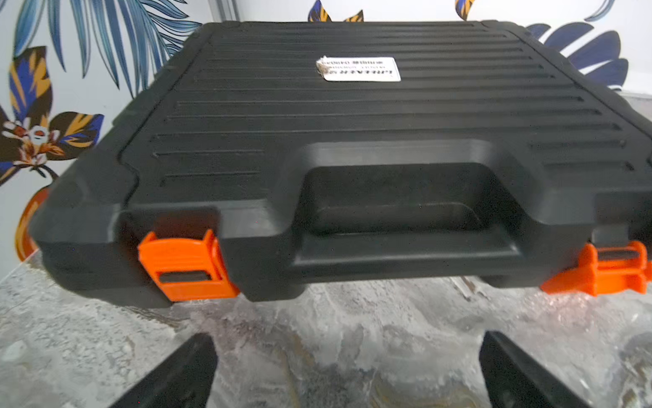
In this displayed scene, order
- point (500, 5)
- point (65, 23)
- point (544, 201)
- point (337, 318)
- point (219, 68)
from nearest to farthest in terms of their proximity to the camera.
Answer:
point (544, 201)
point (337, 318)
point (219, 68)
point (65, 23)
point (500, 5)

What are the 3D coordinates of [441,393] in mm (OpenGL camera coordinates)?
(60, -92, -146)

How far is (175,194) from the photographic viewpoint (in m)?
0.14

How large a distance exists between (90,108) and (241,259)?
0.26 meters

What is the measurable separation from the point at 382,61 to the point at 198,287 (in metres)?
0.21

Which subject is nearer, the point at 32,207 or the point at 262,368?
the point at 262,368

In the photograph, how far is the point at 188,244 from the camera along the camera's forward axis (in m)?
0.13

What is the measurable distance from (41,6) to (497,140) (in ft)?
1.15

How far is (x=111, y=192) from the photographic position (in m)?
0.14

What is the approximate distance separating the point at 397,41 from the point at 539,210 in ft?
0.68

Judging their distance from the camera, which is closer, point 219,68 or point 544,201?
point 544,201

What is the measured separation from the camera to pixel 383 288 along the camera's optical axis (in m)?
0.19

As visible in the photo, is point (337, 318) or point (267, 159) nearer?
point (267, 159)

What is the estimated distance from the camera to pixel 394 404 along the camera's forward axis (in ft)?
0.48

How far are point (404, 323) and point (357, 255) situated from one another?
0.06 m

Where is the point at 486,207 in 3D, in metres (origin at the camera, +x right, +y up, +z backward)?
(0.094, -0.002, -0.157)

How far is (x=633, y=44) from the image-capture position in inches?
13.16

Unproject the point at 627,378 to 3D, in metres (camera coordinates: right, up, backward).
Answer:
(0.163, -0.088, -0.142)

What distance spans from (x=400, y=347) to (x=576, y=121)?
0.17 metres

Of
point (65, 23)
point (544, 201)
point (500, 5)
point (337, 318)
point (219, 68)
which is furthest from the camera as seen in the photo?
point (500, 5)

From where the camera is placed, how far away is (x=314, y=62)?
237mm

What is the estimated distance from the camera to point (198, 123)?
0.18 metres

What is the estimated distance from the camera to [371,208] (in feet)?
0.59
